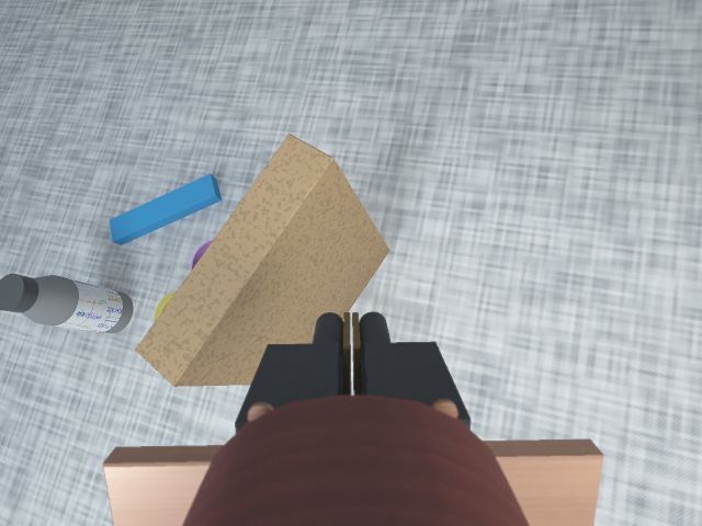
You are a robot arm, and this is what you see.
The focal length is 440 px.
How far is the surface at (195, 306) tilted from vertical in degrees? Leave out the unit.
90
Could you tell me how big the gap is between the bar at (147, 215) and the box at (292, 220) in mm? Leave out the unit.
149
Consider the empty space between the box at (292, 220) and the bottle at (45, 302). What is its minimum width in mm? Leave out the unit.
165
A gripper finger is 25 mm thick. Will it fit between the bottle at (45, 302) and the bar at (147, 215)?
Yep.
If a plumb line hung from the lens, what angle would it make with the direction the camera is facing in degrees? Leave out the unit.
21
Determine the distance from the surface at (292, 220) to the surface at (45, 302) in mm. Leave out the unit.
264
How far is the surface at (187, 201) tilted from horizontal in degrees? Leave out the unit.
1
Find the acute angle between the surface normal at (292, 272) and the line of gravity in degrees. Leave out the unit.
90
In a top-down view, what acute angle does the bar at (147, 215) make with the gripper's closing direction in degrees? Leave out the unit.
18
